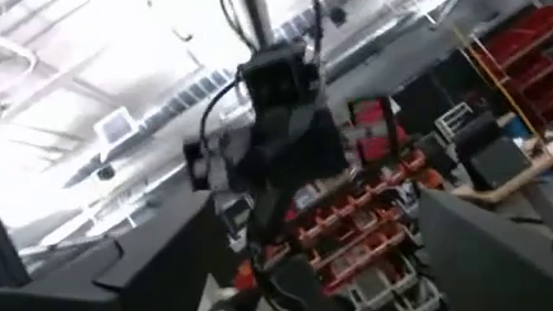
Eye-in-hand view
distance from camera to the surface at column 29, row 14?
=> About 2569 mm
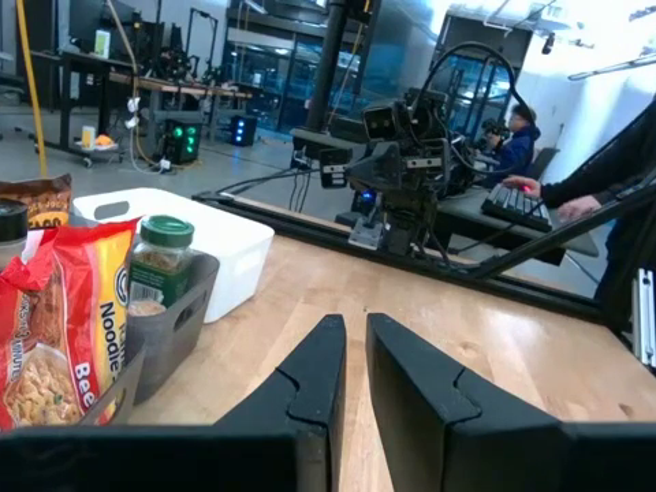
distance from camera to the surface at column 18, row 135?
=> About 4234 mm
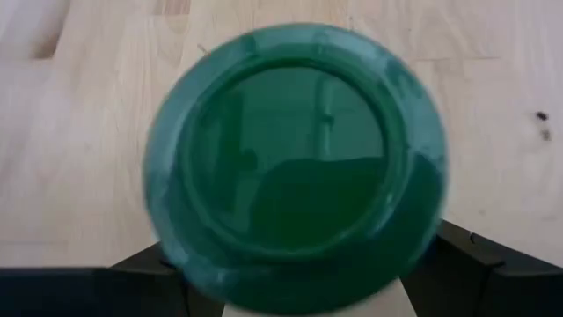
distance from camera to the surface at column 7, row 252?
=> About 159 mm
